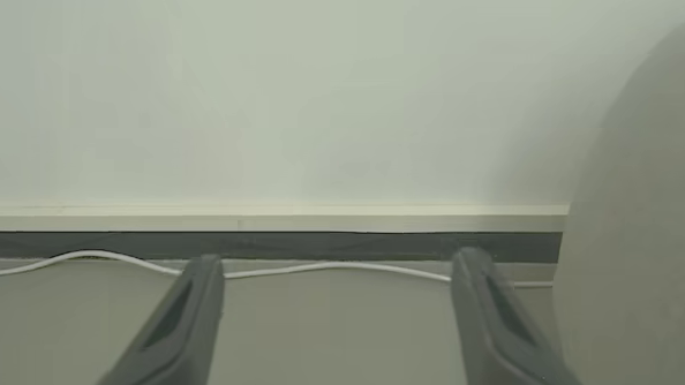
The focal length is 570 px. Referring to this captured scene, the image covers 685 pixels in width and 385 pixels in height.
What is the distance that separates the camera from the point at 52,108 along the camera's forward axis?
1.834 feet

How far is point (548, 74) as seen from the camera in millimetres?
489

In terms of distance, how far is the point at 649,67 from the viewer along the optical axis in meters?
0.32

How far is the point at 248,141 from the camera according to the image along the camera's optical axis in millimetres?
564

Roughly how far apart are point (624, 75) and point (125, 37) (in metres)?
0.43

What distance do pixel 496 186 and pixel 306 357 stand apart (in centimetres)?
25.2

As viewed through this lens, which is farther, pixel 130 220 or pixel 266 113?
pixel 130 220

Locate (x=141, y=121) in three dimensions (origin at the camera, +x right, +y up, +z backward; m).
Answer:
(-0.200, 0.070, -0.561)

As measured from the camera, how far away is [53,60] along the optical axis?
52.4 centimetres

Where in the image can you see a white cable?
(52,261)

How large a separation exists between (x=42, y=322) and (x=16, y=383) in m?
0.08

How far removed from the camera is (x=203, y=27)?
0.49m

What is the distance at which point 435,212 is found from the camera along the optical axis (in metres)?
0.59

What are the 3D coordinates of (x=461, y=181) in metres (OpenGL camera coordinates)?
(0.117, 0.011, -0.572)

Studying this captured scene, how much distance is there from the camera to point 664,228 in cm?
25.2

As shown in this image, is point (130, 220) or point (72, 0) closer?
point (72, 0)

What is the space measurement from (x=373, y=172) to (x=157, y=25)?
240mm

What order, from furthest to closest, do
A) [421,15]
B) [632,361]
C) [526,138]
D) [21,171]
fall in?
[21,171], [526,138], [421,15], [632,361]
